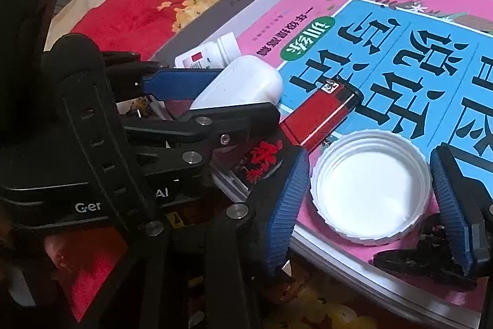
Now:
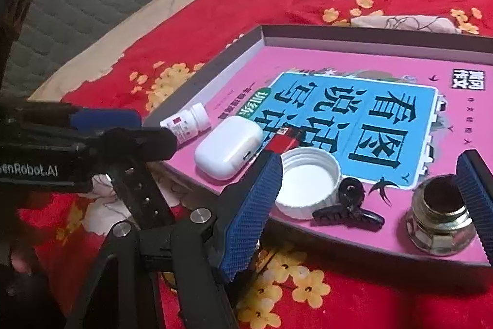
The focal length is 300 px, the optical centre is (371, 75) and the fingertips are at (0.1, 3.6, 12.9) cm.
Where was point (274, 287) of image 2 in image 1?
[303, 325]
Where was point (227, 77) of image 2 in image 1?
out of view
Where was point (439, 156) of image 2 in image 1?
out of view
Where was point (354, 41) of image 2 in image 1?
out of view
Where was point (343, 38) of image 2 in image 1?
out of view
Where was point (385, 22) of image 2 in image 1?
out of view
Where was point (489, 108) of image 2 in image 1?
out of view
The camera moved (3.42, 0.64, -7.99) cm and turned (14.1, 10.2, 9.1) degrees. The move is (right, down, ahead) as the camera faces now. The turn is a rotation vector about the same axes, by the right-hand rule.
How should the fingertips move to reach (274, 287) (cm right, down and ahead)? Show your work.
Same point in image 1: (303, 325)
Lens distortion: too large to triangulate
Depth by eye ≈ 14.0 cm
Right of the camera ≈ -5.8 cm
Down from the camera ≈ 12.7 cm
Offset = (right, down, depth) − fingertips = (-5.8, 12.7, 14.0) − (0.1, 3.6, 12.9) = (-5.9, 9.1, 1.1) cm
Would the fingertips close on that exact spot? no
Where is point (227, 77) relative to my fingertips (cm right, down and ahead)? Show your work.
Same point in image 1: out of view, so can't triangulate
Depth by eye ≈ 31.7 cm
Right of the camera ≈ -16.6 cm
Down from the camera ≈ 0.3 cm
Offset = (right, down, depth) − fingertips = (-16.6, 0.3, 31.7) − (0.1, 3.6, 12.9) = (-16.7, -3.3, 18.8) cm
Would the fingertips close on that exact spot? no
